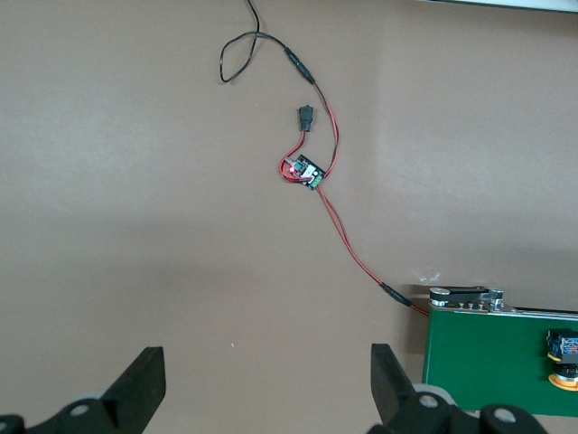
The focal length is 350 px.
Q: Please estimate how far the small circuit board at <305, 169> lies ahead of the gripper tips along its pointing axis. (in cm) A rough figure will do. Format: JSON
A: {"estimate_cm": 39}
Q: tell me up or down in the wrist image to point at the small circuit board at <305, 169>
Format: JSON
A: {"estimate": "up"}
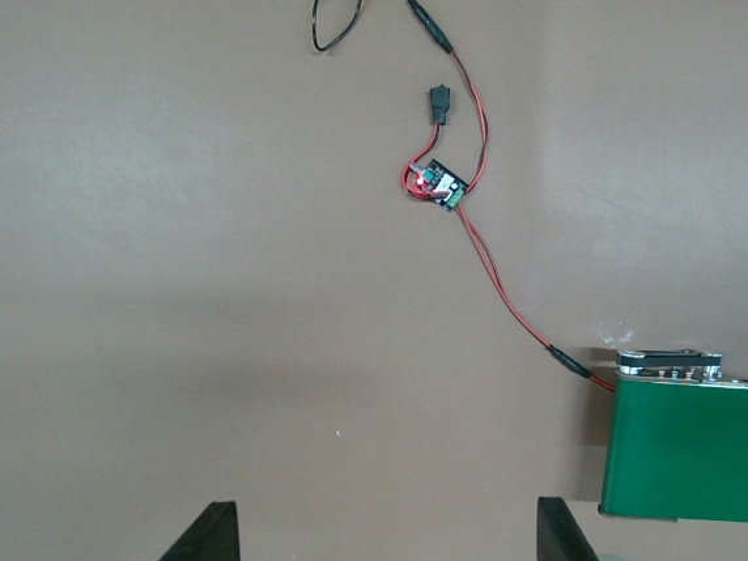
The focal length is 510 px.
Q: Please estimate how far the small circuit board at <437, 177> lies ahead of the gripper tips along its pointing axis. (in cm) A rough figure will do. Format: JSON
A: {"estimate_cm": 40}
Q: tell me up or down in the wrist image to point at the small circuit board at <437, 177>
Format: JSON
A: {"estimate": "up"}
